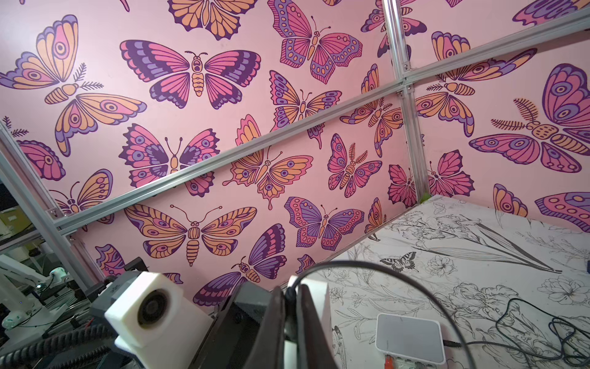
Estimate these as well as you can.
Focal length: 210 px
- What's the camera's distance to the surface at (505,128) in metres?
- 0.502 meters.
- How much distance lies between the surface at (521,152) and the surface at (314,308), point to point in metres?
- It comes to 0.688 meters.
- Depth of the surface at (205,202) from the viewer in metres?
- Estimated at 0.574 meters.
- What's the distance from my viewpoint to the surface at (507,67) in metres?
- The camera is 0.459 meters from the surface at (507,67).
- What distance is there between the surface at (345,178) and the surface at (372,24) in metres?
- Roughly 0.450 meters.
